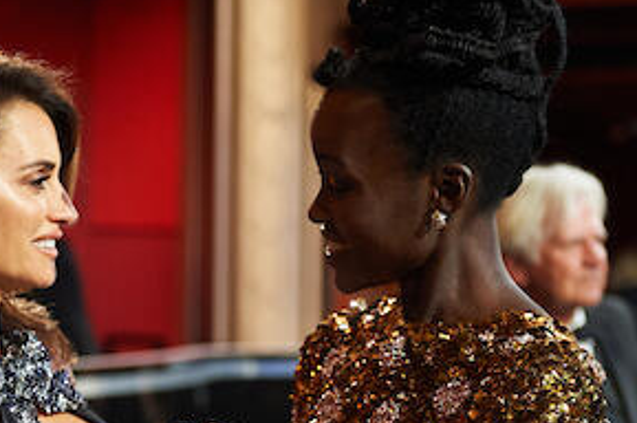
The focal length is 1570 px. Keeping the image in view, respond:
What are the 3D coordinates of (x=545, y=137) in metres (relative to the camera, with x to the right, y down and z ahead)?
(0.21, -0.07, 1.49)

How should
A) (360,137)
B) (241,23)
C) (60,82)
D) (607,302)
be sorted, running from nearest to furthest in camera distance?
(360,137) → (60,82) → (607,302) → (241,23)

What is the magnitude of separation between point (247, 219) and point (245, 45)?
0.92 metres

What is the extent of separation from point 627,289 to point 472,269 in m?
6.25

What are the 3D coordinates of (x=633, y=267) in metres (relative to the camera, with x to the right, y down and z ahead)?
(1.67, 0.30, 8.49)

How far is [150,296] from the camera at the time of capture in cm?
908

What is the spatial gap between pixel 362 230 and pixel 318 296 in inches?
271

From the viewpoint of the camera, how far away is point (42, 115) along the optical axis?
177 cm

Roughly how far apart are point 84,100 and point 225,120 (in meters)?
1.32

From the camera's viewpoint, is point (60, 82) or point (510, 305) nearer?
point (510, 305)

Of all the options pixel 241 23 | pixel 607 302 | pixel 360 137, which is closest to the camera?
pixel 360 137

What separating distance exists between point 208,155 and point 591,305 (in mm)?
5570

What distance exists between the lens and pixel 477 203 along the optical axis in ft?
4.79

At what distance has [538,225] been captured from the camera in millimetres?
3111

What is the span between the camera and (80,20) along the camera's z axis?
9.75m

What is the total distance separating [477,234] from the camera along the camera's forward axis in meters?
1.47

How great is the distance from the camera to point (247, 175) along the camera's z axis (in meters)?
8.34

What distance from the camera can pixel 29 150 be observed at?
1716 millimetres

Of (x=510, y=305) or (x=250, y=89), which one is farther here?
(x=250, y=89)

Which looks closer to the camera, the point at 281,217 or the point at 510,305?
the point at 510,305

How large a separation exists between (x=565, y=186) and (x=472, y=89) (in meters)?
1.79

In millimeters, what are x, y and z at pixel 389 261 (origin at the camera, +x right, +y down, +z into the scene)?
(64, 46, 1447)

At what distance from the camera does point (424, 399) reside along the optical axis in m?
1.43
